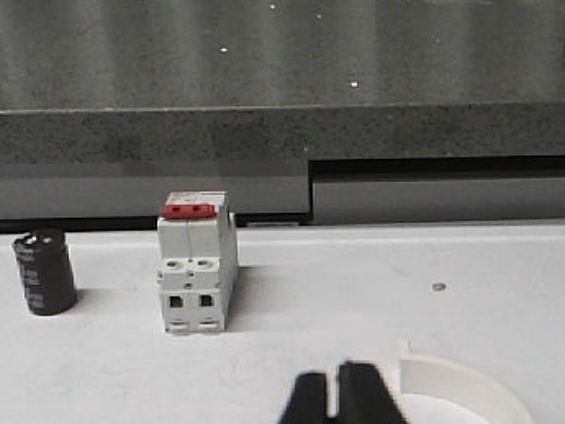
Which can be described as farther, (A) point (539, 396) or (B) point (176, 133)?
(B) point (176, 133)

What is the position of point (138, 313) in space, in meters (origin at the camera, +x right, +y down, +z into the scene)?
(-0.089, 0.063, 0.505)

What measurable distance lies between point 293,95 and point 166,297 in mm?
181

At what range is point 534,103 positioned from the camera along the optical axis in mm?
529

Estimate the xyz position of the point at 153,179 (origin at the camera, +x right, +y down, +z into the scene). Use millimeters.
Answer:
(-93, -24, 587)

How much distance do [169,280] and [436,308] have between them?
0.16m

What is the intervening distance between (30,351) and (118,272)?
9.3 centimetres

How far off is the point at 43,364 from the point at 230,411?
11.9 centimetres

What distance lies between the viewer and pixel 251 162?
574 mm

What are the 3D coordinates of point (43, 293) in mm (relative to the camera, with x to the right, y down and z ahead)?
(-145, 50, 503)

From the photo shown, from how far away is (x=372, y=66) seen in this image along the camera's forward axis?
62.5cm

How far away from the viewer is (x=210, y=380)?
0.44m

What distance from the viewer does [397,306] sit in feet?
1.62

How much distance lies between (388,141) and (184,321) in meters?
0.19

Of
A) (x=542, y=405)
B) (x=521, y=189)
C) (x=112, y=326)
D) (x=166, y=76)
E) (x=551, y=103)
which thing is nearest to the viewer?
(x=542, y=405)

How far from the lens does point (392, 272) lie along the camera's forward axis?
0.53 m

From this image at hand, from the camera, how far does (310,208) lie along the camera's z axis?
59.5 centimetres

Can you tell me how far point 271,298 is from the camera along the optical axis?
20.11 inches

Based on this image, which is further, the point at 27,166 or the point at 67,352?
the point at 27,166

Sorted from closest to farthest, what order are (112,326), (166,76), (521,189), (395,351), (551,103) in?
(395,351)
(112,326)
(551,103)
(521,189)
(166,76)

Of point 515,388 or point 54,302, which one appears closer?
point 515,388

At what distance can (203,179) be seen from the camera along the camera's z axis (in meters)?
0.58

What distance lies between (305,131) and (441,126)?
0.303 feet
